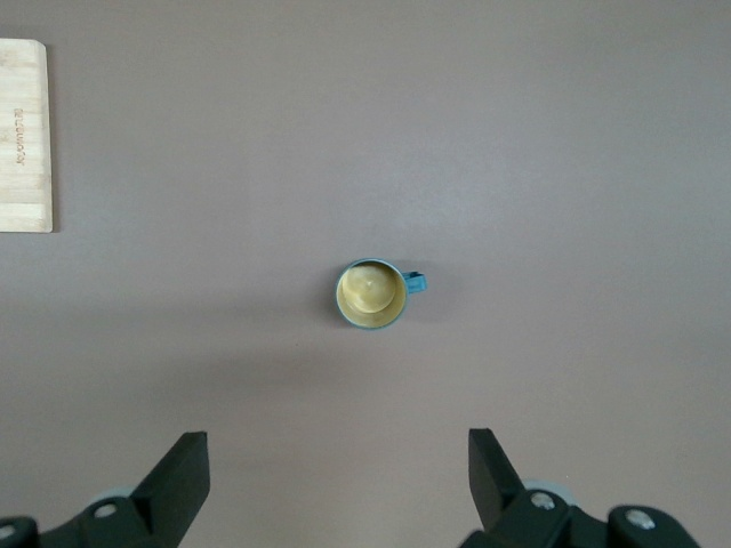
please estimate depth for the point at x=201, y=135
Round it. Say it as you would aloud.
Fifty-seven centimetres

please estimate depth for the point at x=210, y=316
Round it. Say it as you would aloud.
Fifty-nine centimetres

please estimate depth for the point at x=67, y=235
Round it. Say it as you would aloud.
Fifty-eight centimetres

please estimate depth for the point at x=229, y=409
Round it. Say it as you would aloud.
Sixty centimetres

